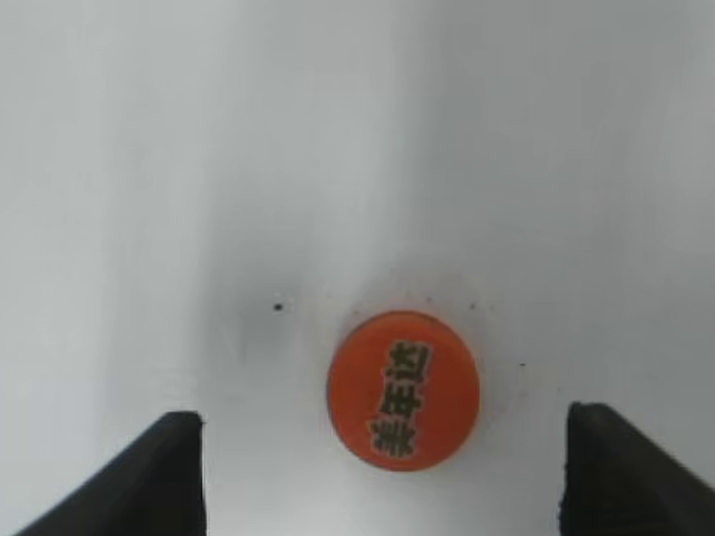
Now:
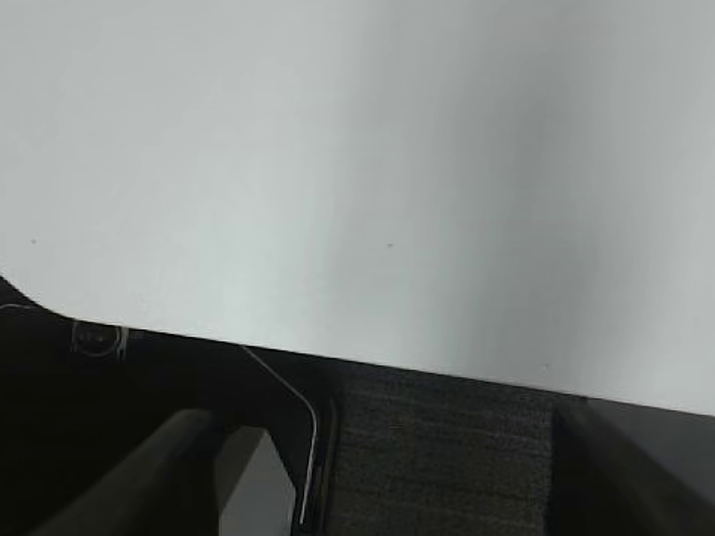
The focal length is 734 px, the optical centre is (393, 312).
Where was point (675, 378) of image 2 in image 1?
out of view
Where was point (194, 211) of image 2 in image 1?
out of view
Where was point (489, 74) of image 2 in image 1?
out of view
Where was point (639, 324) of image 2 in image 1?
out of view
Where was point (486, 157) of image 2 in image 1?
out of view
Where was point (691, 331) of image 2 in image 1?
out of view
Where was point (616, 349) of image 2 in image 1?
out of view
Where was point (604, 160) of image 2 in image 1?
out of view
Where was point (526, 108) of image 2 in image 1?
out of view
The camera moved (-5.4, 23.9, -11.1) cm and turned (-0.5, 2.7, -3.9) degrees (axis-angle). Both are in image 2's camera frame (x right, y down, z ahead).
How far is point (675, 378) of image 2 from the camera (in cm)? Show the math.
Match in image 1: out of view, so can't triangulate
Estimated depth ≈ 28.8 cm
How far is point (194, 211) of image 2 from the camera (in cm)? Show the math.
Match in image 1: out of view, so can't triangulate
Estimated depth ≈ 27.9 cm
